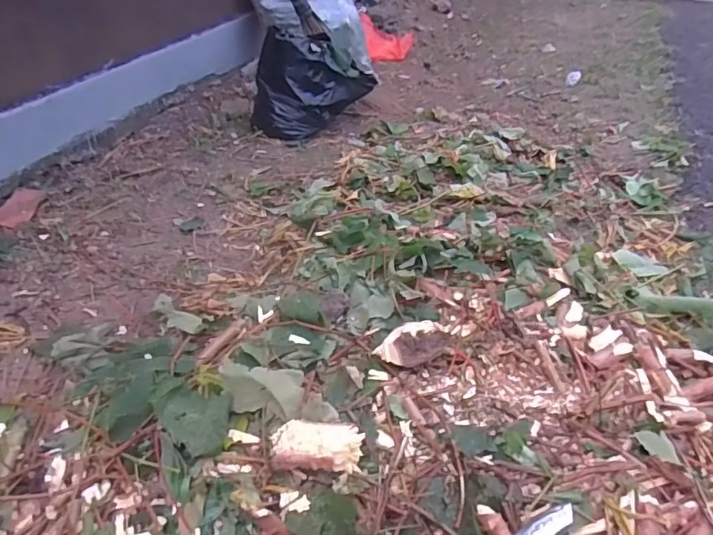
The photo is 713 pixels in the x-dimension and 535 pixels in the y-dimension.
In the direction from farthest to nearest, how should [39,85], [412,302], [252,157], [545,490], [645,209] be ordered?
[252,157] → [645,209] → [39,85] → [412,302] → [545,490]

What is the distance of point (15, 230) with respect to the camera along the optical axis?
4.080 feet

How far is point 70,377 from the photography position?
0.896 meters

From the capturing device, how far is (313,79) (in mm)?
1729

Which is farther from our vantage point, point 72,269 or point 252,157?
point 252,157

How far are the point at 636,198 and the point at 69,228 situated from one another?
1.563 meters

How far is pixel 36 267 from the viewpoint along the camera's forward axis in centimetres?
115.8

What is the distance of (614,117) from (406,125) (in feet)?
3.078

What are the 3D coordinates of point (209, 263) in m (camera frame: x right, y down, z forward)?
(-0.341, -0.010, 1.225)

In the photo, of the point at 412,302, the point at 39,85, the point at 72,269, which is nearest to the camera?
the point at 412,302

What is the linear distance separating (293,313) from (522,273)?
51.3 centimetres

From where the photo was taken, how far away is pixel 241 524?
709 mm

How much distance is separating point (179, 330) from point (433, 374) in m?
0.490

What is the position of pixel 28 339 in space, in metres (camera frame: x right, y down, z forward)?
(-0.608, 0.134, 0.976)

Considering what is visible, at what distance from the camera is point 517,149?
1.733 metres

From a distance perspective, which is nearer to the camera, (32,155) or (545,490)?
(545,490)

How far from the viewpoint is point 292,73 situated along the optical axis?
1722 millimetres

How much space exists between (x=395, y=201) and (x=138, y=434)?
0.912 meters

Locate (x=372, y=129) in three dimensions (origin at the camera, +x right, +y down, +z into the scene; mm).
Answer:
(57, -504, 1925)

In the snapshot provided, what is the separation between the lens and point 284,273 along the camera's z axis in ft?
3.801

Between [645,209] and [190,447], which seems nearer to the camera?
[190,447]

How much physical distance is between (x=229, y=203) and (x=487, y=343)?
0.824m

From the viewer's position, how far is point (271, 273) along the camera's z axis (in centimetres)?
117.0
